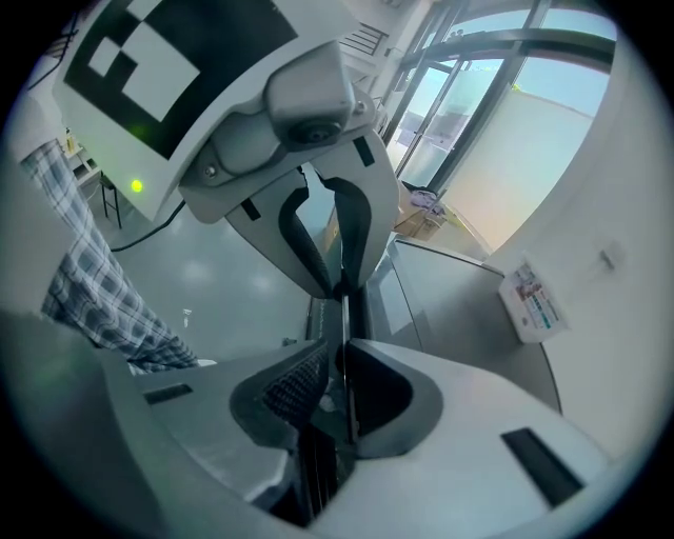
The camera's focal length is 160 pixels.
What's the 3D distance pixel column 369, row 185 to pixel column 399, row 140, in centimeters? 293.0 centimeters.
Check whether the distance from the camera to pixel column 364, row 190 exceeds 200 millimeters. No.
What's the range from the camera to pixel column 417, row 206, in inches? 39.9 inches.
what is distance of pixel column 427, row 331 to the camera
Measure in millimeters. 128 millimeters.
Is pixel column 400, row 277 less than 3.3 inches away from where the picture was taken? No.
